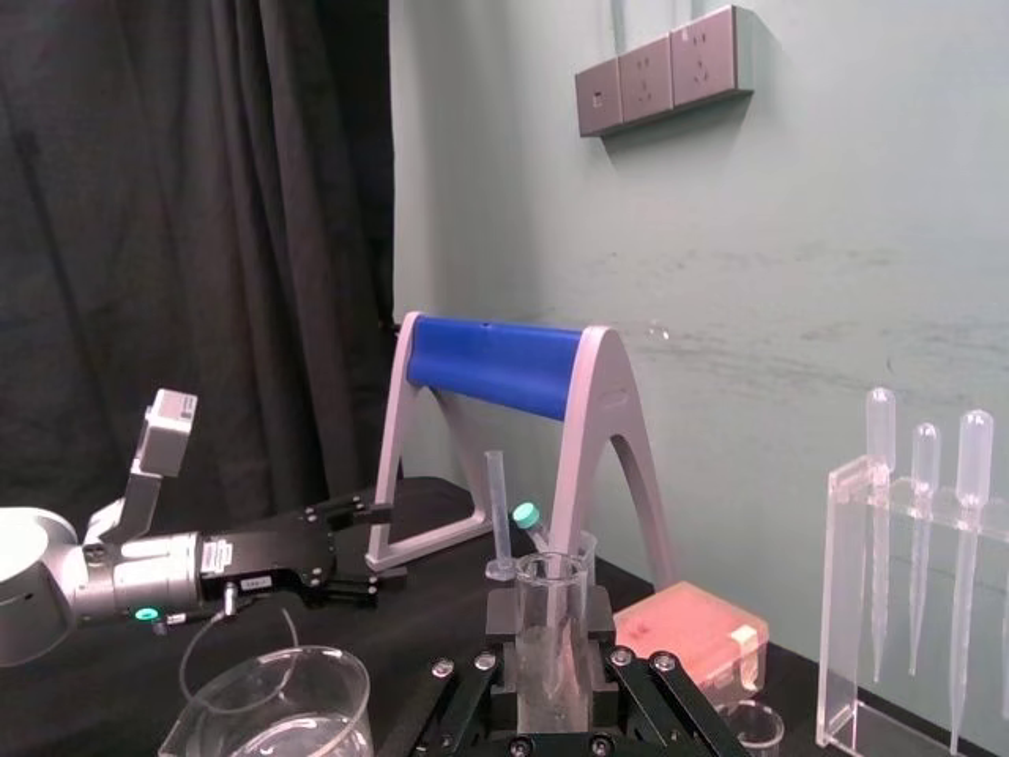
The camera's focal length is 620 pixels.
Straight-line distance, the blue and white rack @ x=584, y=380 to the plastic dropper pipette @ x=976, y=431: 9.0 in.
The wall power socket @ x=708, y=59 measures 3.5 in across.
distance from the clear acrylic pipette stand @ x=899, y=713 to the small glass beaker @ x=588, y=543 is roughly 10.1 in
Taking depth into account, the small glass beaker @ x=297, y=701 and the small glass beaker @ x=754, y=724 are 10.8 in apart.
